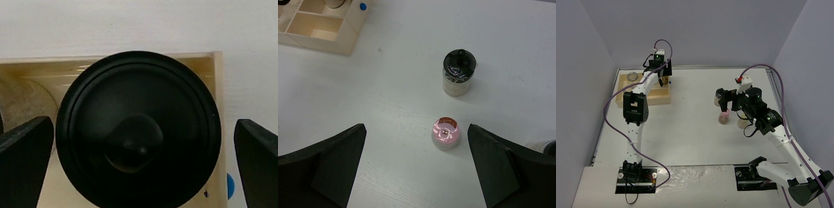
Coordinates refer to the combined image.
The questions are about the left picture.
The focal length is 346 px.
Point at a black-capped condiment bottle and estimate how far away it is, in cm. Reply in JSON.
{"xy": [138, 133], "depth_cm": 9.0}
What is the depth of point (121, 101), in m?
0.126
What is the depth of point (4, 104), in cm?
15.7
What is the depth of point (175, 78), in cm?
12.8
